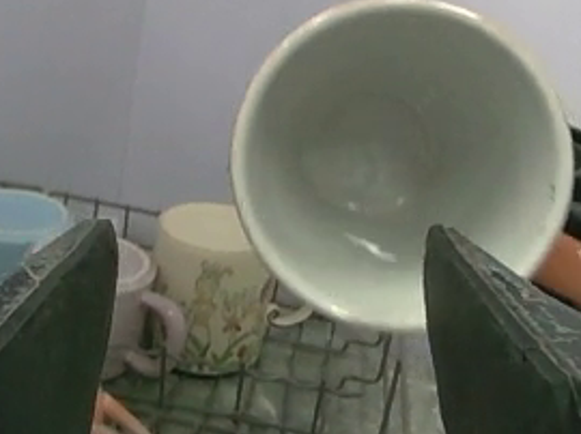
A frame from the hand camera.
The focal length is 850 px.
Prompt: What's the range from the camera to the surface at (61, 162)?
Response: 34.6 in.

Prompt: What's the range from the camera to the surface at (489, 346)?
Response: 4.3 in.

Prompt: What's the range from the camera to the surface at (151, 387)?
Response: 26.6 in.

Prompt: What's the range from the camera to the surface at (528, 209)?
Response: 6.9 in.

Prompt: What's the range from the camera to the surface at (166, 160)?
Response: 36.9 in.

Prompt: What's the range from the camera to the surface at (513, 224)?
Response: 7.1 in.

